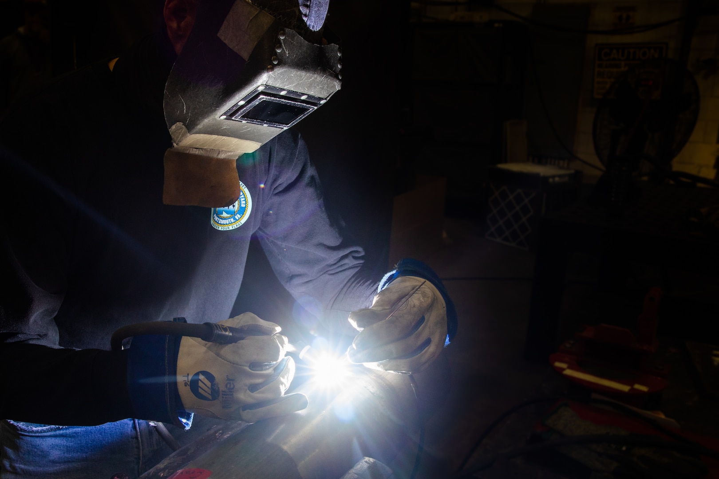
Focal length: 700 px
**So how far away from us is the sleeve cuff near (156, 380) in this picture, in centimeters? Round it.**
111 cm

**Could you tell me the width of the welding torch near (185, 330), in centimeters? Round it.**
3 cm

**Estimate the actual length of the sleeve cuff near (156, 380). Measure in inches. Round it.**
6 in

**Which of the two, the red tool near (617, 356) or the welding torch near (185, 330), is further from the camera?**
The red tool

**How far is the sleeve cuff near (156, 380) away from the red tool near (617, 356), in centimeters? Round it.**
133 cm

